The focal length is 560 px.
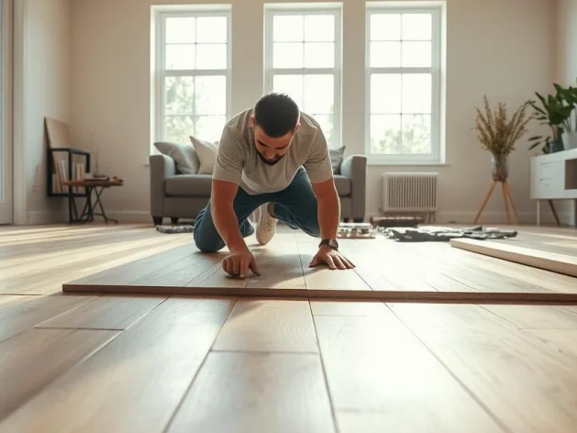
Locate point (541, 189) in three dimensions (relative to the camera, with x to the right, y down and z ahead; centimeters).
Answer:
(280, -30, 638)

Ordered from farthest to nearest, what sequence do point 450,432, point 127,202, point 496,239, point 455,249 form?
1. point 127,202
2. point 496,239
3. point 455,249
4. point 450,432

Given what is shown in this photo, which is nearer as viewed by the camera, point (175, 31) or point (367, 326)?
point (367, 326)

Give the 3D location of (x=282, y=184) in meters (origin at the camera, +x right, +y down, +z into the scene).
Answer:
(-0.03, -0.13, 2.38)

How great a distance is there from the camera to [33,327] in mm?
1086

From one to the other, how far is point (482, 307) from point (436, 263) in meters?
0.88

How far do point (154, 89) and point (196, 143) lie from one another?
149cm

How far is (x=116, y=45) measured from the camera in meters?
7.12

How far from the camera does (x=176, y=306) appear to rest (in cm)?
135

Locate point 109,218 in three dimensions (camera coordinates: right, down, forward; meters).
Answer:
(-2.28, 0.03, 7.02)

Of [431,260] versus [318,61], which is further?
[318,61]

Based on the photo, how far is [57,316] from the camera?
3.92 ft

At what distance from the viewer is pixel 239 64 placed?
710 cm

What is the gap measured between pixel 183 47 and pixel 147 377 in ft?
23.3

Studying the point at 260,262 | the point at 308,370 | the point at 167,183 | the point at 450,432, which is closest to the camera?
the point at 450,432

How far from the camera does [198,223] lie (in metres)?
2.74

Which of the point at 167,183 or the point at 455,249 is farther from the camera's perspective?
the point at 167,183

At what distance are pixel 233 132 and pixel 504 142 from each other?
5231mm

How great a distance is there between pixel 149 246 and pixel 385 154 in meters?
4.67

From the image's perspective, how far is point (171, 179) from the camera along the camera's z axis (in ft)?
18.9

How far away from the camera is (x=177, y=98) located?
733cm

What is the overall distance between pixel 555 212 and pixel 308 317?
20.4ft

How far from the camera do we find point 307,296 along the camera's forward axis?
1498 millimetres
